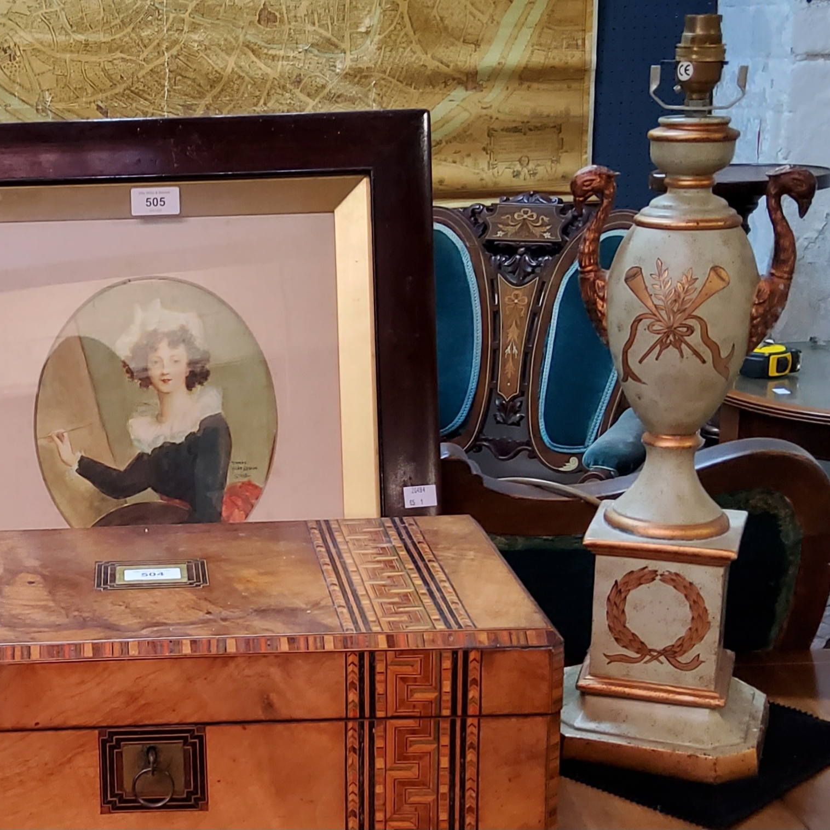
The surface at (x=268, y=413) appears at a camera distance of 1.2m.
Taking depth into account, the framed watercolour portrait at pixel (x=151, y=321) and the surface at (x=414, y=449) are 0.2m apart.
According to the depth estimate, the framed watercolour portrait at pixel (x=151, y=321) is 1.2m from the camera.
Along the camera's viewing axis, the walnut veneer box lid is 1.1m out.
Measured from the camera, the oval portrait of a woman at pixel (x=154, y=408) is 1.2m away.
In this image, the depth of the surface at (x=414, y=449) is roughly 1.2m.
